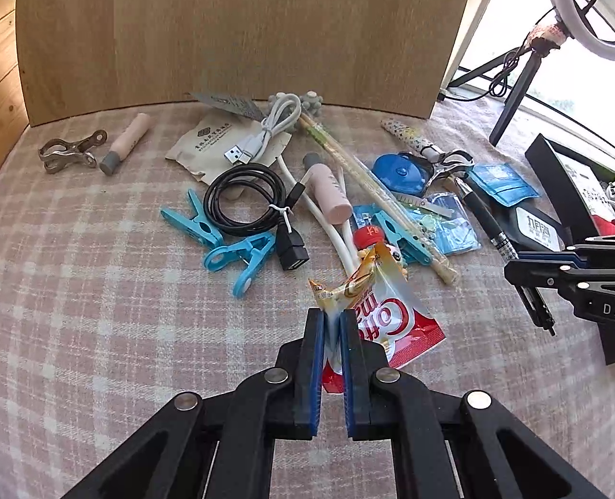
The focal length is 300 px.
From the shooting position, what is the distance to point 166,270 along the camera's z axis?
0.186m

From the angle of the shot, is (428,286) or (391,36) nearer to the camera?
(428,286)

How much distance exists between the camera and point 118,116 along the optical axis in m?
0.259

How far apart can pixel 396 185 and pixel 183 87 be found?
0.806 feet

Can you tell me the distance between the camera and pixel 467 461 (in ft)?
0.165

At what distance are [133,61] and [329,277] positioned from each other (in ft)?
0.990

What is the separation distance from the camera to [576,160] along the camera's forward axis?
0.997 ft

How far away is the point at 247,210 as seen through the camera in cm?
21.8

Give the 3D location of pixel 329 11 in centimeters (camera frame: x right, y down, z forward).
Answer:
(1.6, -23.3, 21.7)

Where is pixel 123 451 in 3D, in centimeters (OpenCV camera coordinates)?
(-4.5, 4.8, 4.7)

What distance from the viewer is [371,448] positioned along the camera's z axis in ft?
0.477

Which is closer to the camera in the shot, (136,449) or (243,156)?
(136,449)

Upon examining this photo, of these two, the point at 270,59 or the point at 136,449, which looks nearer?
the point at 136,449

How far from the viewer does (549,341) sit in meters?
0.190

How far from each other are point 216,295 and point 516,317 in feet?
0.778

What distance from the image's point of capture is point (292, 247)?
7.30 inches

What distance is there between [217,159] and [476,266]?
232mm

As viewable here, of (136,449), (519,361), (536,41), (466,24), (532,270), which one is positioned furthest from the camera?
(466,24)

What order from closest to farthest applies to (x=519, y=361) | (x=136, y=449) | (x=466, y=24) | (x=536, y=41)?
1. (x=136, y=449)
2. (x=519, y=361)
3. (x=536, y=41)
4. (x=466, y=24)

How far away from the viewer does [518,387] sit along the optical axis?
6.65 inches

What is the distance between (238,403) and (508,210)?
0.963ft

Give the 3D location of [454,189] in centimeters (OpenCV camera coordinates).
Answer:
(13.9, -5.7, 25.1)

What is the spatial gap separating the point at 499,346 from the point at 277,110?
0.263 metres
